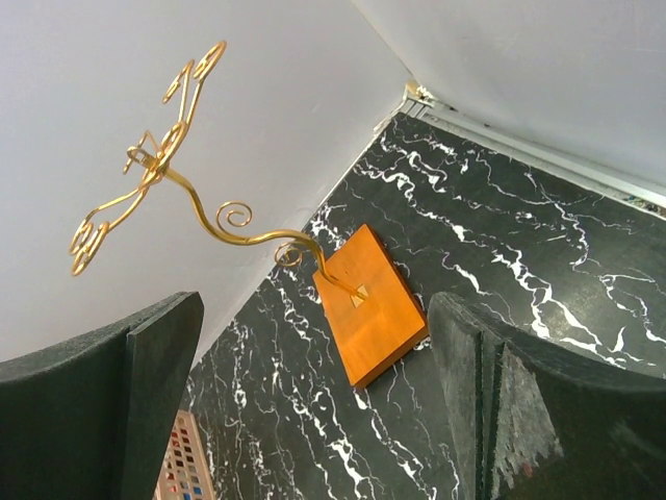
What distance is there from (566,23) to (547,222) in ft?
0.65

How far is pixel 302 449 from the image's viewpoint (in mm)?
528

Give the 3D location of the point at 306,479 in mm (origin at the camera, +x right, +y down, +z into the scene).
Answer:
(-34, 278, 501)

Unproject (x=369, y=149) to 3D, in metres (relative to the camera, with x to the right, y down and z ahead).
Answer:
(0.065, -0.188, 0.738)

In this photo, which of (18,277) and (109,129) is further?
(18,277)

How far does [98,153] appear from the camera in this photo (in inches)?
24.92

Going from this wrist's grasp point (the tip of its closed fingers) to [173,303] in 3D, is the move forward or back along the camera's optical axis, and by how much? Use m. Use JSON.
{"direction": "back", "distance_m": 0.020}

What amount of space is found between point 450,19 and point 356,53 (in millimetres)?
307

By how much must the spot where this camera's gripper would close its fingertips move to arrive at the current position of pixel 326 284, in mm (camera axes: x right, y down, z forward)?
(-3, 30, 467)

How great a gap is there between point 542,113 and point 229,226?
0.54 meters

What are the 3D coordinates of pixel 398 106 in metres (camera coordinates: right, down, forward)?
(0.118, -0.271, 0.752)

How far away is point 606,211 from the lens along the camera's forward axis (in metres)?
0.39

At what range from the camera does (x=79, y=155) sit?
2.049 ft

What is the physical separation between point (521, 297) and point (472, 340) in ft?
1.15

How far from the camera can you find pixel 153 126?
64.3cm

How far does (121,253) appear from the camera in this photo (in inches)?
28.13

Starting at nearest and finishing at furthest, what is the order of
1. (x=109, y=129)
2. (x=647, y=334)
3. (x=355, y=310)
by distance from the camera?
(x=647, y=334)
(x=355, y=310)
(x=109, y=129)

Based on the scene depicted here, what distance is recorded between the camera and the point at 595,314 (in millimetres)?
359

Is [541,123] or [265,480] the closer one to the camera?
[541,123]

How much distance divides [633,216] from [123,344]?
17.01 inches

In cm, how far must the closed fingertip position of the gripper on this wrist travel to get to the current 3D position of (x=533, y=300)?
33.0

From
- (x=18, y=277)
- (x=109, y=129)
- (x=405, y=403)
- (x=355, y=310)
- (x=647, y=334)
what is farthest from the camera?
(x=18, y=277)

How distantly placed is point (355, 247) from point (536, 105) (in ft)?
0.96

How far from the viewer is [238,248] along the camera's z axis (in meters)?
0.79

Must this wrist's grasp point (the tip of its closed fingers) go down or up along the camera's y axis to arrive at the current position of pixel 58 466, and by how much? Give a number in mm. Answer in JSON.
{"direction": "down", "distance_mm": 20}

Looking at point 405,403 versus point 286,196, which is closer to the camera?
point 405,403

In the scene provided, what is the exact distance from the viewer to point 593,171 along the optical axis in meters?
0.42
